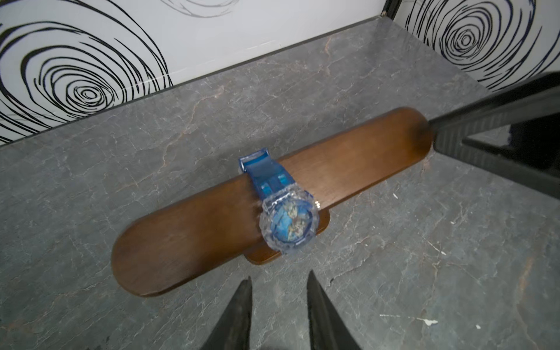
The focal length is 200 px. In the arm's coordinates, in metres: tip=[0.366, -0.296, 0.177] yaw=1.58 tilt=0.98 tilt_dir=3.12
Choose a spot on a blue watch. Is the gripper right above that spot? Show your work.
Blue watch: pixel (288, 223)
Where the gripper would land: (273, 292)
Gap right in the picture ≈ 0.006 m
Gap up in the picture ≈ 0.031 m
Picture right, in the arm's axes = (cos(yaw), sin(yaw)) = (cos(1.58), sin(1.58)) = (-0.009, 1.000)
Picture up, in the arm's axes = (-sin(yaw), cos(yaw)) = (-1.000, -0.009)
Move = gap right × picture right + gap up × picture up = 0.006 × (-0.009, 1.000) + 0.031 × (-1.000, -0.009) = (-0.031, 0.006) m
Goal = tip + move = (0.366, -0.296) + (-0.031, 0.006) = (0.335, -0.290) m
Length of the move = √((-0.031)² + 0.006²) = 0.032 m
Lined up (within 0.02 m)? 0.032 ≥ 0.02, so no
